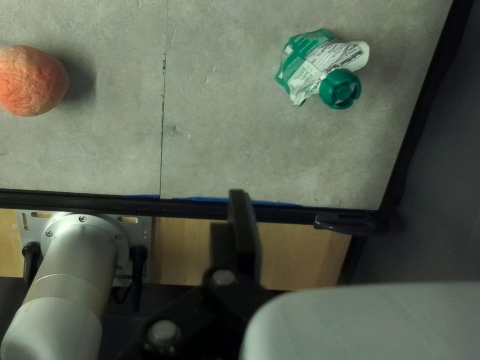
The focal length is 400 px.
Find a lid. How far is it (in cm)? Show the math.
Location: (339, 88)
Opposite edges: (326, 76), (353, 101)
Size in pixels = √((353 - 326)² + (101 - 76)²) = 37 px
Physical size ≈ 3.2 cm
Depth = focal length × physical size / size in pixels = 400 × 3.2 / 37 = 34.6 cm
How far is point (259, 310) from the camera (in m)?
0.083
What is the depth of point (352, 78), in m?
0.322
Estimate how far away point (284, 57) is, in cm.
45.2
